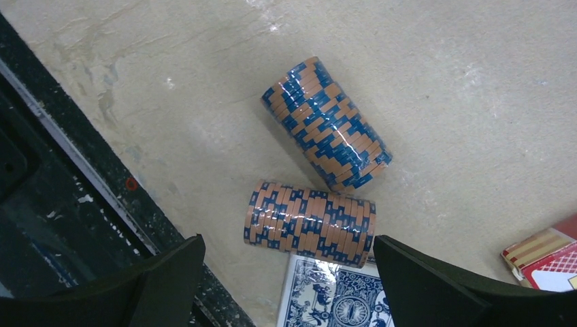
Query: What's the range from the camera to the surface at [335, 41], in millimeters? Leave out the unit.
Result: 174
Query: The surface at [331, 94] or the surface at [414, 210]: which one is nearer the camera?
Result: surface at [331, 94]
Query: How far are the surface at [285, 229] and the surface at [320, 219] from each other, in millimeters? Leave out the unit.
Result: 20
